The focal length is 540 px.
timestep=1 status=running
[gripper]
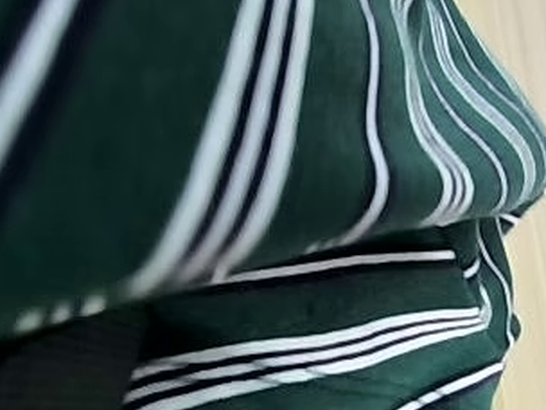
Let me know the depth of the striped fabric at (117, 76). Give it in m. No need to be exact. 0.09 m
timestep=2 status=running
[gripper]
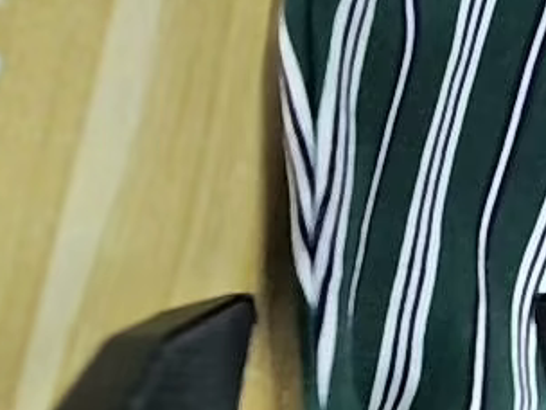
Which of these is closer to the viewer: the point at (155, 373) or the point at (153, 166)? The point at (155, 373)
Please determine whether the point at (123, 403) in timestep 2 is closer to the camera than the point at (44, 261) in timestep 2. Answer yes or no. Yes
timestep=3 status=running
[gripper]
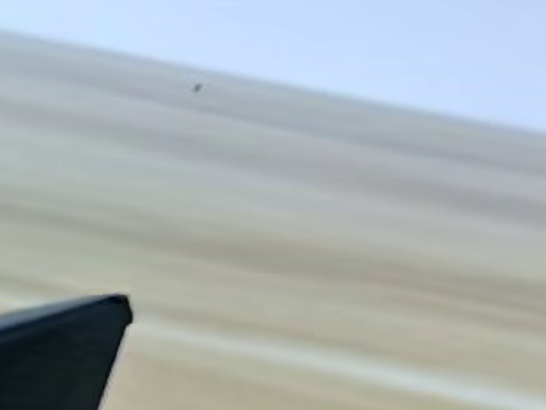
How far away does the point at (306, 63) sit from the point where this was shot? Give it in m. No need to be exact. 0.58 m
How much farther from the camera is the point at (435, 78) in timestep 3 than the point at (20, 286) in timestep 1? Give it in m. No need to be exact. 0.49 m
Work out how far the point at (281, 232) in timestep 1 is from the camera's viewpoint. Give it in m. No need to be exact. 0.10 m
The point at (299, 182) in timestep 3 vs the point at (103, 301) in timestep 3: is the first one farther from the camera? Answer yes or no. Yes
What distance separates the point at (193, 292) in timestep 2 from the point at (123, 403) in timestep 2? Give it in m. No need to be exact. 0.05 m
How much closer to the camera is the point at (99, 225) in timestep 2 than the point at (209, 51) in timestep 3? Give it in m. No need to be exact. 0.49 m
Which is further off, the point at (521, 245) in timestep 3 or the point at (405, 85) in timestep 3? The point at (405, 85) in timestep 3
